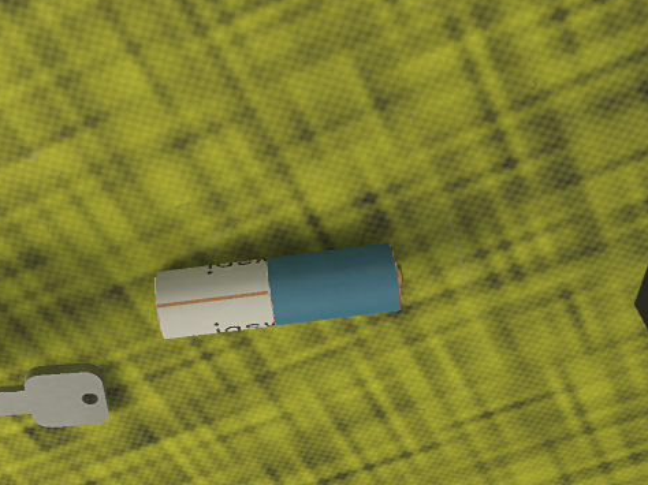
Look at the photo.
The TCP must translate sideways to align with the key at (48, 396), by 4 centimetres left.
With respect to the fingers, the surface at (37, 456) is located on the left.
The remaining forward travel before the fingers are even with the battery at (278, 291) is 8 centimetres.
